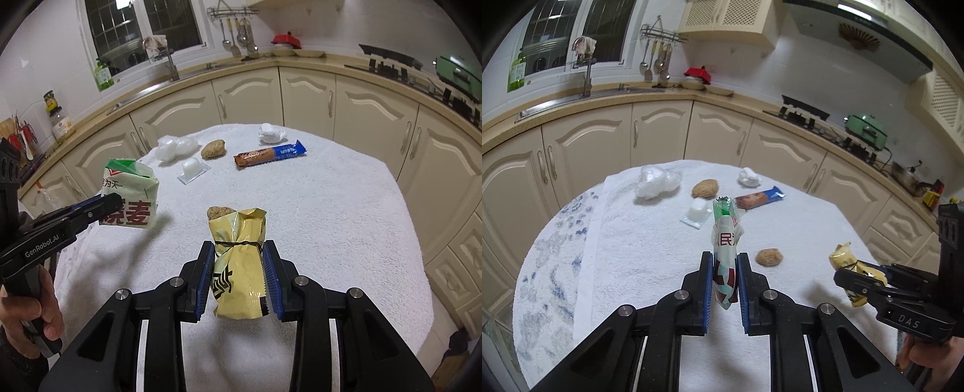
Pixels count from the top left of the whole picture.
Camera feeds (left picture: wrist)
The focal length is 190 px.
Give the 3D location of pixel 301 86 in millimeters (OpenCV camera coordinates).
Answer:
(355, -621, 855)

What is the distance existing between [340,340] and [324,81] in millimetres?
984

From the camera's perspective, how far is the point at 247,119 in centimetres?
102.1

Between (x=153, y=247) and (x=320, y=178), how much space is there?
235 millimetres

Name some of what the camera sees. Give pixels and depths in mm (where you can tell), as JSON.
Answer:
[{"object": "clear plastic cup", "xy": [193, 168]}, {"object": "blue-and-brown biscuit pack", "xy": [270, 156], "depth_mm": 277}, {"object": "table", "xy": [331, 225], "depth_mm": 181}, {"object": "white paper wad", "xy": [270, 133], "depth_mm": 304}, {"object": "crumpled yellow wrapper", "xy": [237, 271], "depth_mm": 100}]

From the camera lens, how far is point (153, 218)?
0.651ft

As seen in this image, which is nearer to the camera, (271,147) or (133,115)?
(271,147)

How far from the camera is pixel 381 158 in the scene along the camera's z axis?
64.8 cm

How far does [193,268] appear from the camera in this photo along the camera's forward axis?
0.301 ft

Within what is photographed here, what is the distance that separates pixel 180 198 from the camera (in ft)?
0.855

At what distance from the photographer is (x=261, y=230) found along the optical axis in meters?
0.122

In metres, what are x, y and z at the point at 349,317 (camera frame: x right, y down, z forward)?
(0.046, 0.049, 0.055)

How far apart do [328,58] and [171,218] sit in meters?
1.534

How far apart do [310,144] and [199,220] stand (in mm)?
225

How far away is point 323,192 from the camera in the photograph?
0.711ft

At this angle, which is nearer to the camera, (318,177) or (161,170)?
(318,177)

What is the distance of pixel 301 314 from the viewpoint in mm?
63

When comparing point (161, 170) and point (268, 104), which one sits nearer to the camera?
point (161, 170)
